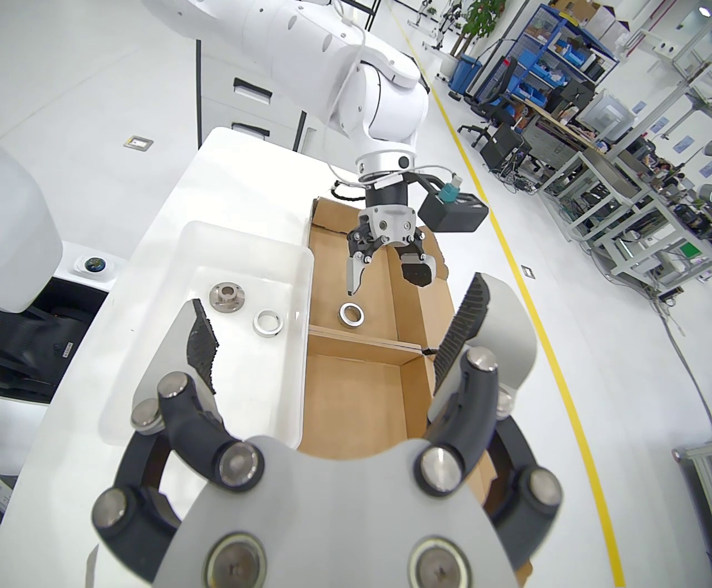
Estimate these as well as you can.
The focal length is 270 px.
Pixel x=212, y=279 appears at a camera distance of 46 cm.
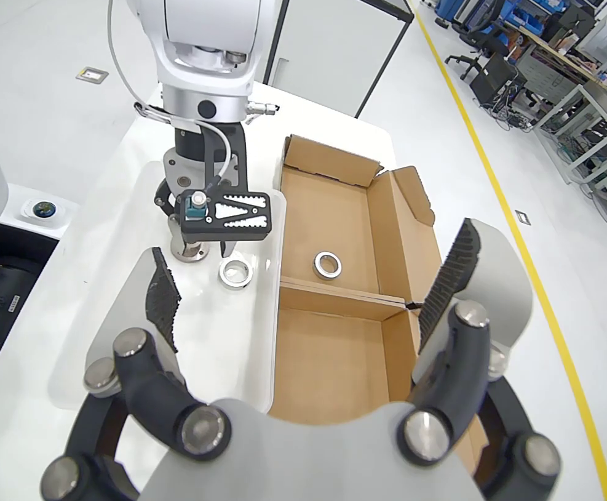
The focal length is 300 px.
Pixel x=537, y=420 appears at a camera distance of 132 cm.
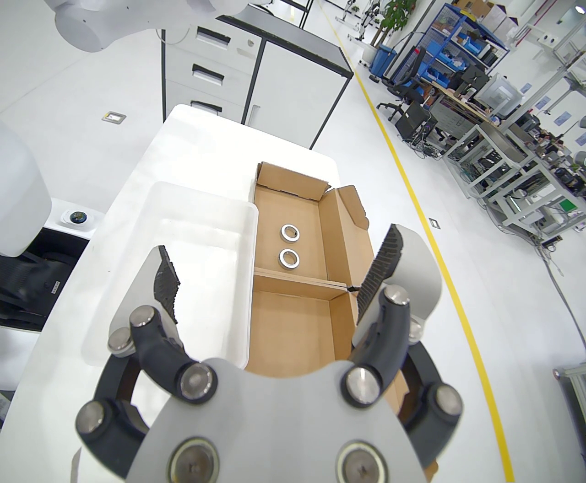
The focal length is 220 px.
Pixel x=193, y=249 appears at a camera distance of 45 cm.
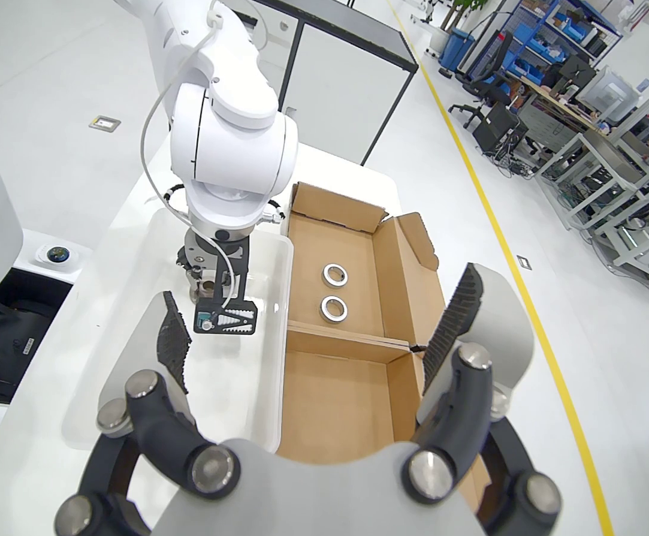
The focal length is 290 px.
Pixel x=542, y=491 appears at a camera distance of 6 cm.
